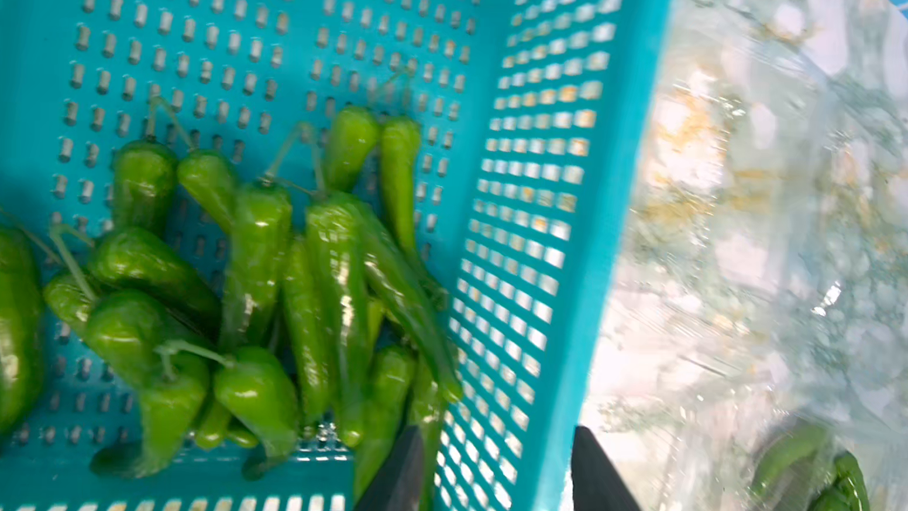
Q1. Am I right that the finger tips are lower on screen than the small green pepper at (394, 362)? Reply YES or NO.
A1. YES.

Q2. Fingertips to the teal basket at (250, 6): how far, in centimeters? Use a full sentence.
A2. Measured from the fingertips, the teal basket at (250, 6) is 20.7 cm away.

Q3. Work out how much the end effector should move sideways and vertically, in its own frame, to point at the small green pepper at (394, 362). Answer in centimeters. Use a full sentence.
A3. Move the gripper 4.6 cm to the left and 5.5 cm down.

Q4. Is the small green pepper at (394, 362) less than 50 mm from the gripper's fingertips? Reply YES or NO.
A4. NO.

